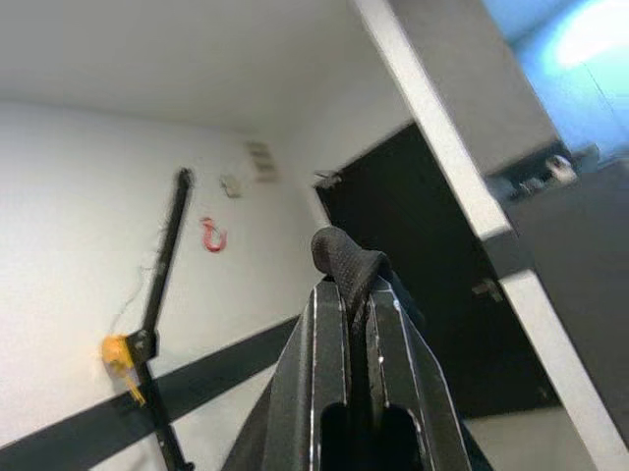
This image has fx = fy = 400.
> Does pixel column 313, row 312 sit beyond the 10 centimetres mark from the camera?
Nope
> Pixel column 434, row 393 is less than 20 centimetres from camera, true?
Yep
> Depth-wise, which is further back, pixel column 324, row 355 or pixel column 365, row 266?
Depth comparison of pixel column 324, row 355 and pixel column 365, row 266: the farther is pixel column 365, row 266.
